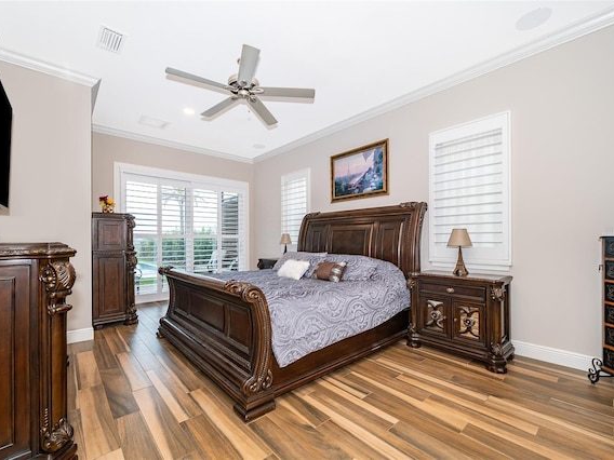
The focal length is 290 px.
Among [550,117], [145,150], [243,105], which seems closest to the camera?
[550,117]

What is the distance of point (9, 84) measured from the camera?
9.01 feet

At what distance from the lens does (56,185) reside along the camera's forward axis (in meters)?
3.00

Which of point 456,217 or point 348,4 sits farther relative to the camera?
point 456,217

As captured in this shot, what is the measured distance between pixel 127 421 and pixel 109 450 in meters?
0.26

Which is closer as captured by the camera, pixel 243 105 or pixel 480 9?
pixel 480 9

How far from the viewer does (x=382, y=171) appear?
3.98 meters

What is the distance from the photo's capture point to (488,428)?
70.4 inches

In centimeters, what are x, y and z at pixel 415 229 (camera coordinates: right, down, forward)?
(128, -1, 342)

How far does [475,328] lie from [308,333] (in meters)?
1.64

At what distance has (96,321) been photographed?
3578 millimetres

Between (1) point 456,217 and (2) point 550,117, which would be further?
(1) point 456,217

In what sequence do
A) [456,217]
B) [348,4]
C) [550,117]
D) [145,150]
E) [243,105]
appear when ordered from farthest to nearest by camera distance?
[145,150] > [243,105] > [456,217] > [550,117] > [348,4]

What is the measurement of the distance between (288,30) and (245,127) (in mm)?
2287

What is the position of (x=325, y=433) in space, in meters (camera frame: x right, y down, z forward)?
(0.11, 1.22, 1.72)

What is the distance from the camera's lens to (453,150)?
3301 millimetres

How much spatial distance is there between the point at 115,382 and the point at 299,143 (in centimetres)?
436

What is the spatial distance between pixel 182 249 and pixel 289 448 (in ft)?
14.9

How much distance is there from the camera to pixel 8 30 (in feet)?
7.91

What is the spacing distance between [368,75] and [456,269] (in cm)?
229

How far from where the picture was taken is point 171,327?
307cm

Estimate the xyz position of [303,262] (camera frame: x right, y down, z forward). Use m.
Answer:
(-0.05, 0.41, 3.58)

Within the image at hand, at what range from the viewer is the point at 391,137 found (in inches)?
153
